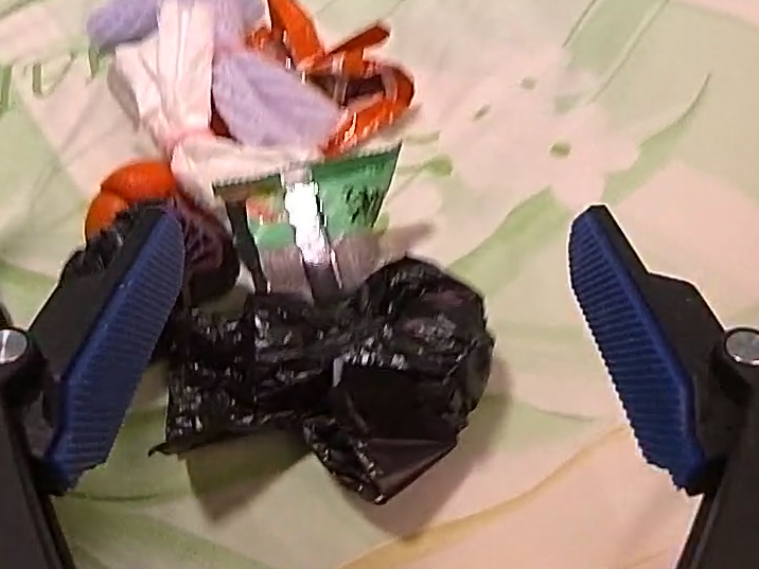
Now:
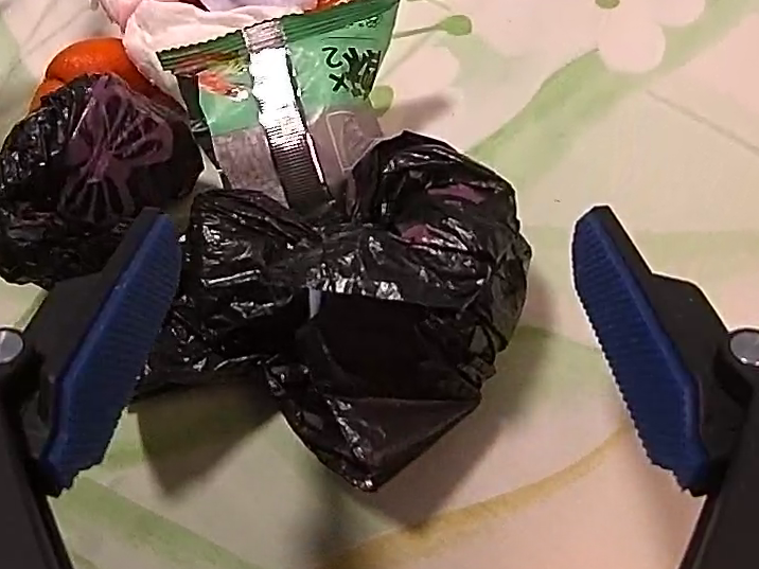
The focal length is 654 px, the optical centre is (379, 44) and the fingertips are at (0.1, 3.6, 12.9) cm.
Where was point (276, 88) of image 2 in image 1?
[306, 217]
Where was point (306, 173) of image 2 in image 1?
[330, 281]
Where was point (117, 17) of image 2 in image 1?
[163, 144]
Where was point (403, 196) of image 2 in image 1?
[404, 300]
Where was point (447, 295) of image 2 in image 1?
[437, 365]
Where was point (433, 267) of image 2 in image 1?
[427, 347]
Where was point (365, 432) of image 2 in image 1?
[377, 462]
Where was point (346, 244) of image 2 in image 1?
[366, 331]
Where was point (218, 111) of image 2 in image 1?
[262, 232]
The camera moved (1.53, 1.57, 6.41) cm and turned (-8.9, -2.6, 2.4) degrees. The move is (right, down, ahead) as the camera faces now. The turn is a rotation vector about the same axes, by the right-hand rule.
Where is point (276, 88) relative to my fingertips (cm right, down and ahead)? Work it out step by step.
In image 1: (306, 217)
Lens distortion: small
With the camera's turn undone = (306, 217) rotated by (8.9, 2.6, -2.4) degrees = (343, 114)
Parallax in x = 343 - 276 = 67 px
Pixels from centre = 343 - 379 = -36 px
Depth = (focal length * move right - pixels from centre * move ahead) / parallax = (654 * 1.53 - (-36) * 6.41) / 67 = (1000.62 - (-230.76)) / 67 = 1231.38 / 67 = 18.4 cm
Right of the camera = (x - centre x) * depth / focal length = (276 - 379) * 18.4 / 654 = -2.9 cm
Down from the camera = (y - centre y) * depth / focal length = (88 - 44) * 18.4 / 654 = 1.2 cm
From the fingertips = (right, down, depth) - fingertips = (-2.9, 1.2, 18.4) - (0.1, 3.6, 12.9) = (-3.0, -2.4, 5.5) cm
Between the fingers? no
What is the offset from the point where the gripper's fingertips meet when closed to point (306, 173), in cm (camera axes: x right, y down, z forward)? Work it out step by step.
In image 1: (330, 281)
Lens distortion: small
With the camera's turn undone = (330, 281) rotated by (8.9, 2.6, -2.4) degrees = (369, 172)
Parallax in x = 369 - 306 = 63 px
Pixels from centre = 369 - 379 = -10 px
Depth = (focal length * move right - pixels from centre * move ahead) / parallax = (654 * 1.53 - (-10) * 6.41) / 63 = (1000.62 - (-64.1)) / 63 = 1064.72 / 63 = 16.9 cm
Right of the camera = (x - centre x) * depth / focal length = (306 - 379) * 16.9 / 654 = -1.9 cm
Down from the camera = (y - centre y) * depth / focal length = (173 - 44) * 16.9 / 654 = 3.3 cm
From the fingertips = (right, down, depth) - fingertips = (-1.9, 3.3, 16.9) - (0.1, 3.6, 12.9) = (-2.0, -0.3, 4.0) cm
Between the fingers? no
